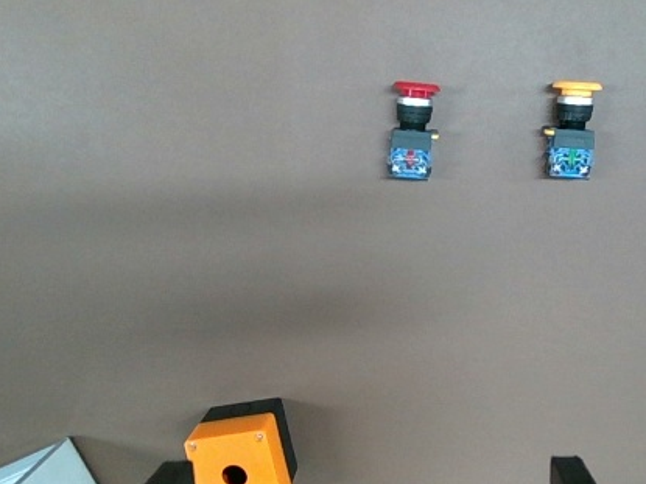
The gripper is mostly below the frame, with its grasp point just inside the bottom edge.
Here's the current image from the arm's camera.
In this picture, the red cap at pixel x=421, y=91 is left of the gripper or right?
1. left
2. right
2
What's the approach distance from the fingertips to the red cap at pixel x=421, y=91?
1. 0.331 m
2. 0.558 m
1
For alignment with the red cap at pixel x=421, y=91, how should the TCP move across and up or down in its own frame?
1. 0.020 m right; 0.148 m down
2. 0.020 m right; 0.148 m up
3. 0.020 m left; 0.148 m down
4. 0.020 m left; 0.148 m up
2
